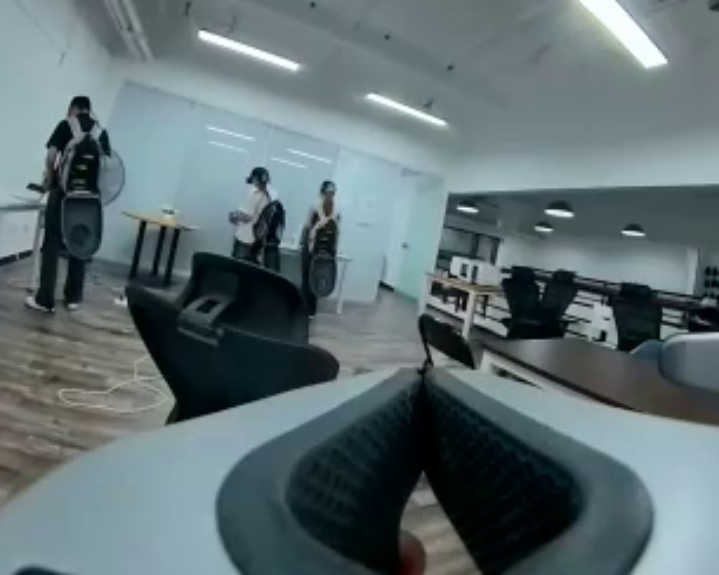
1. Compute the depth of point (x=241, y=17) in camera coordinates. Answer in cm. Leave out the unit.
446.9
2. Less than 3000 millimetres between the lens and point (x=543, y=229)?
No
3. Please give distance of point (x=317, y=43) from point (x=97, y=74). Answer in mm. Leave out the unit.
3395
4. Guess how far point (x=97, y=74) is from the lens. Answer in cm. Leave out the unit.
416.1
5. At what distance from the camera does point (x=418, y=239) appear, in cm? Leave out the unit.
674.2
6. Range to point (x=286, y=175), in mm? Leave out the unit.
5870
